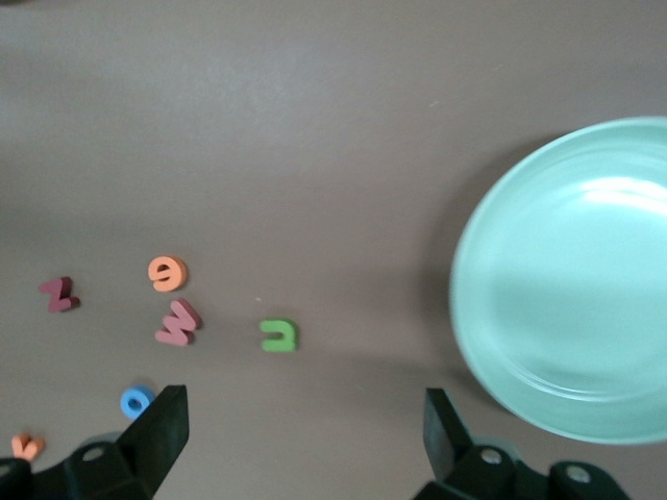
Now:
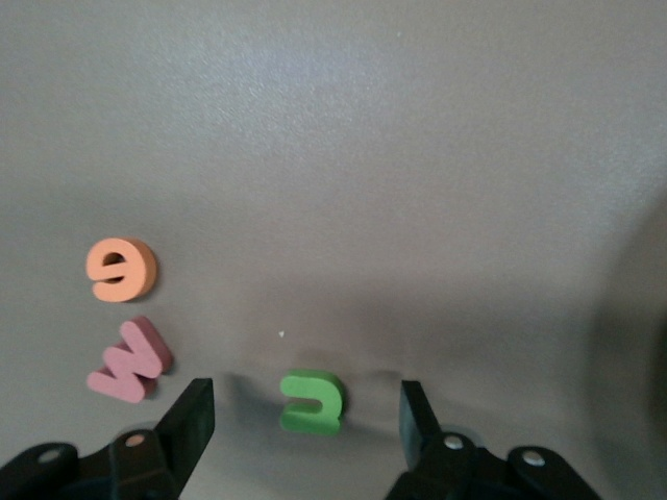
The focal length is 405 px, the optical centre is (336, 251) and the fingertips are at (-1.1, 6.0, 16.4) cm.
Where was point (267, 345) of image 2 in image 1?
[251, 306]
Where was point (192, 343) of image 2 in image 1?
[210, 310]
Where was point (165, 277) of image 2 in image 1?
[192, 275]
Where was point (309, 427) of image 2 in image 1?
[277, 348]
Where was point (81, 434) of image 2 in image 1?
[155, 368]
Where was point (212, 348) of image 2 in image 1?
[221, 311]
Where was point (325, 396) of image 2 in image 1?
[286, 330]
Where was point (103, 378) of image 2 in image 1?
[164, 334]
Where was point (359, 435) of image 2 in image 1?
[306, 351]
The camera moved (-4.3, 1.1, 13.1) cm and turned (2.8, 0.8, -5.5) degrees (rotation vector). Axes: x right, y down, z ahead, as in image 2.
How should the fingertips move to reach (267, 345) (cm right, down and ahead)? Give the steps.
In image 1: (251, 306)
Lens distortion: small
Corrected for the turn = (251, 306) rotated by (-2.8, -0.8, 5.5) degrees = (239, 318)
Shift in x = 239 - 267 = -28 px
Pixels from centre = 239 - 336 = -97 px
Depth = (focal length * move right - pixels from centre * move ahead) / shift = (405 * (-4.3) - (-97) * 13.1) / (-28) = (-1741.5 - (-1270.7)) / (-28) = -470.8 / (-28) = 16.8 cm
Right of the camera = (x - centre x) * depth / focal length = (267 - 336) * 16.8 / 405 = -2.9 cm
Down from the camera = (y - centre y) * depth / focal length = (345 - 251) * 16.8 / 405 = 3.9 cm
From the fingertips = (right, down, depth) - fingertips = (-2.9, 3.9, 16.8) - (-1.1, 6.0, 16.4) = (-1.8, -2.1, 0.4) cm
If I closed now, would that point be between the fingertips? no
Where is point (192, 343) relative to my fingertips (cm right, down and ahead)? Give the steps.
In image 1: (210, 310)
Lens distortion: small
Corrected for the turn = (210, 310) rotated by (-2.8, -0.8, 5.5) degrees = (197, 318)
Shift in y = 318 - 343 = -25 px
Pixels from centre = 318 - 251 = 67 px
Depth = (focal length * move down - pixels from centre * move ahead) / shift = (405 * 1.1 - 67 * 13.1) / (-25) = (445.5 - 877.7) / (-25) = -432.2 / (-25) = 17.3 cm
Right of the camera = (x - centre x) * depth / focal length = (192 - 336) * 17.3 / 405 = -6.2 cm
Down from the camera = (y - centre y) * depth / focal length = (343 - 251) * 17.3 / 405 = 3.9 cm
From the fingertips = (right, down, depth) - fingertips = (-6.2, 3.9, 17.3) - (-1.1, 6.0, 16.4) = (-5.1, -2.1, 0.9) cm
If I closed now, would that point be between the fingertips? no
